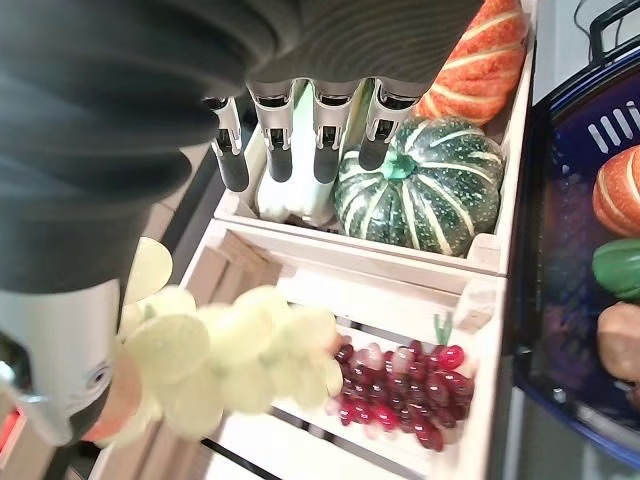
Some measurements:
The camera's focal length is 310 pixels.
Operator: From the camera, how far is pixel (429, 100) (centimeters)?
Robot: 45 centimeters.
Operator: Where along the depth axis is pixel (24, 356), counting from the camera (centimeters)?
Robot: It's about 6 centimeters away.
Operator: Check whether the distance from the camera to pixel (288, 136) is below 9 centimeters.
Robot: No.
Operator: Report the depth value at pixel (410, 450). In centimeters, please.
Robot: 38 centimeters.
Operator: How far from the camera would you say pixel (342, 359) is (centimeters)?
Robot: I'd say 41 centimeters.
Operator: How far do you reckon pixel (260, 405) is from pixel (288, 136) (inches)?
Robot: roughly 5 inches
